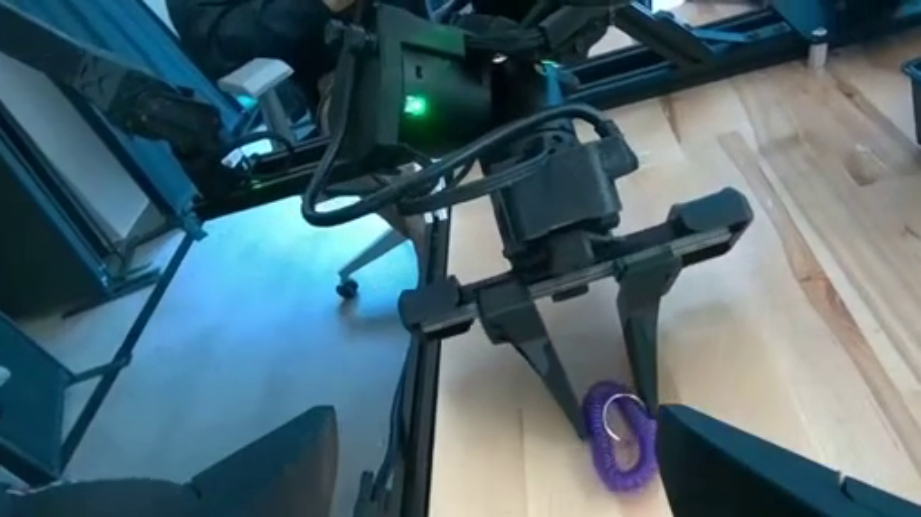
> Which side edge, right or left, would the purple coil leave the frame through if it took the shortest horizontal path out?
right
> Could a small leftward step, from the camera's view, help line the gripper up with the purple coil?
no
